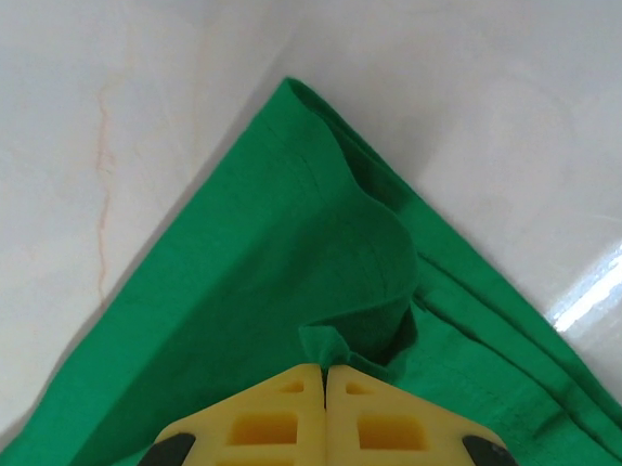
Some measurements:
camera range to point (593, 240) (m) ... 0.14
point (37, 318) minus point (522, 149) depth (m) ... 0.08
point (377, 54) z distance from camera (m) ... 0.14
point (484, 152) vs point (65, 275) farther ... point (65, 275)
